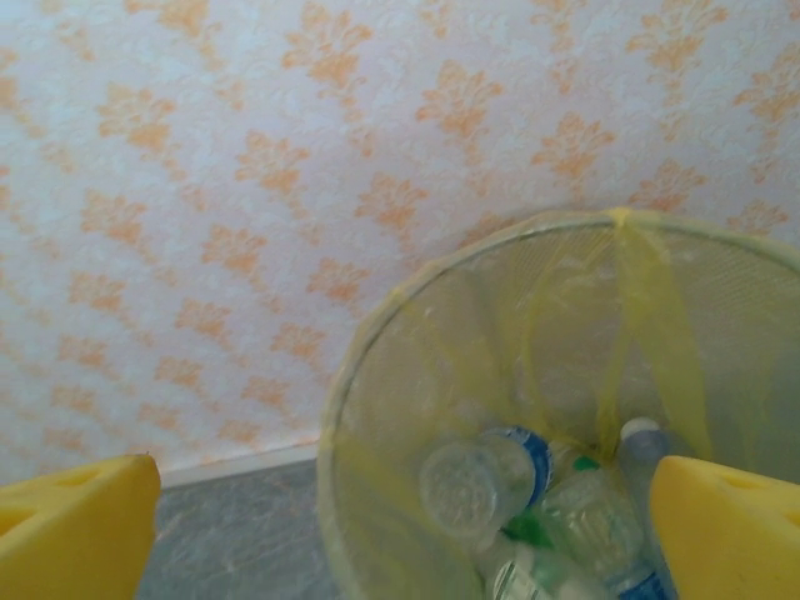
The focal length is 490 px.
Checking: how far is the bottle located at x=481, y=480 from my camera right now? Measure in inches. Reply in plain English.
The range from the camera to the bottle located at x=481, y=480 is 12.6 inches.

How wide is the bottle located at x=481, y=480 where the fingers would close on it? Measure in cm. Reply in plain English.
The width of the bottle located at x=481, y=480 is 6.9 centimetres.

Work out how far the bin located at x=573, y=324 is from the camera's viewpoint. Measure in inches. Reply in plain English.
The bin located at x=573, y=324 lies at roughly 13.6 inches from the camera.

